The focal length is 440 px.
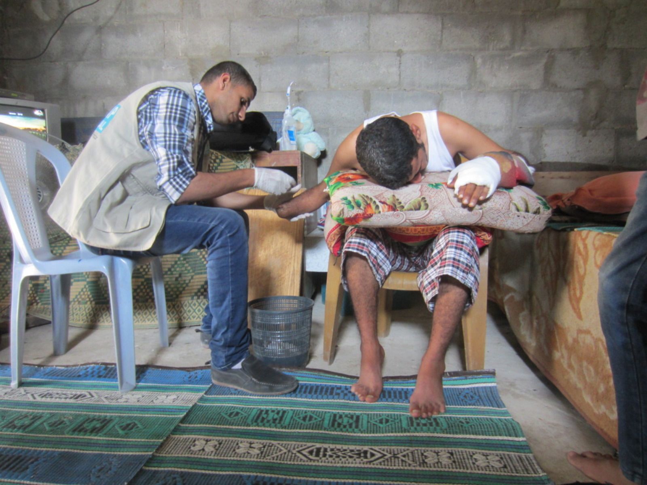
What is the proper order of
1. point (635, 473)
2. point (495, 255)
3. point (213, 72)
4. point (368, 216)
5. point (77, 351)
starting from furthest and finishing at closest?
point (495, 255) > point (77, 351) > point (213, 72) > point (368, 216) > point (635, 473)

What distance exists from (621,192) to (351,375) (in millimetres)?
998

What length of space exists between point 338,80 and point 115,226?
1.84 m

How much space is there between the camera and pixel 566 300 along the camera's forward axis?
1299mm

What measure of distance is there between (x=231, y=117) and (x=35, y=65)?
214 centimetres

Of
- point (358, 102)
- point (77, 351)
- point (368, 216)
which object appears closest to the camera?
point (368, 216)

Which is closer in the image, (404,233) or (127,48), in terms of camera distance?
(404,233)

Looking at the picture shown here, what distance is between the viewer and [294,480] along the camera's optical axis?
0.94 m

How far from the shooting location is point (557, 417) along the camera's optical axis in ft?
4.08

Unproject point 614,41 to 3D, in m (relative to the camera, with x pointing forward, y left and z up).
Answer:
(2.57, -1.68, 1.16)

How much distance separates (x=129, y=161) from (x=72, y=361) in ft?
2.86

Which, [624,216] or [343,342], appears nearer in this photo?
[624,216]

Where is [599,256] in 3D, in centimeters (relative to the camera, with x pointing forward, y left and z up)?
(111, -69, -4)

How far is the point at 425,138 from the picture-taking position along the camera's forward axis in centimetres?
163

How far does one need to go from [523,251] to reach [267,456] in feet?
4.34

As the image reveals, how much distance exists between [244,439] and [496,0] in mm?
2686

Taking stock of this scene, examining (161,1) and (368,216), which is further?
(161,1)

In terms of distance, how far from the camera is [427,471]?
0.97m

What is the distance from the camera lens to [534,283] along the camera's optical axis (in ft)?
5.39

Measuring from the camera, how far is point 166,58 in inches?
111

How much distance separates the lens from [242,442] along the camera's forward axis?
3.56 feet

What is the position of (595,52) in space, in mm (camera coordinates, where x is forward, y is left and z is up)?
(2586, -1581, 1106)

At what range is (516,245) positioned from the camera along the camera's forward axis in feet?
6.23
